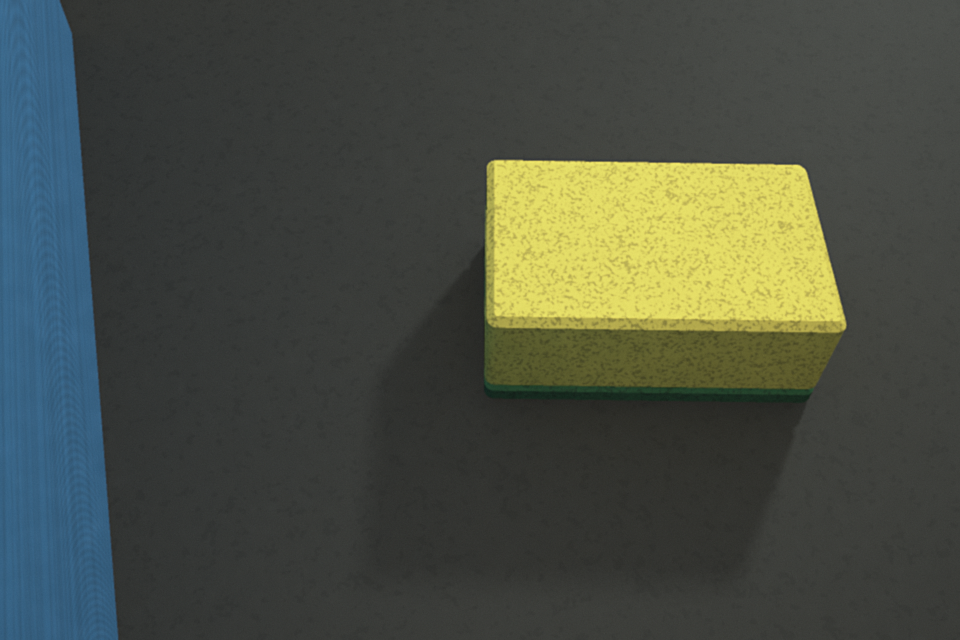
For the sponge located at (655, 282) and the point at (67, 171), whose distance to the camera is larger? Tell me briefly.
That's the point at (67, 171).
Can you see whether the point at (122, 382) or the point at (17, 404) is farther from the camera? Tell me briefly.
Farther: the point at (122, 382)
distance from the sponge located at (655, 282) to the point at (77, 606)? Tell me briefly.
My estimate is 6.0 in.
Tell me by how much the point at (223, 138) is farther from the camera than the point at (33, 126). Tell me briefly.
Roughly 2.7 in farther from the camera.
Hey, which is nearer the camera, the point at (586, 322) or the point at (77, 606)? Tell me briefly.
The point at (77, 606) is nearer.
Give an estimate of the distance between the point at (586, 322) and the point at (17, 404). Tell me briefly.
Around 5.0 in.
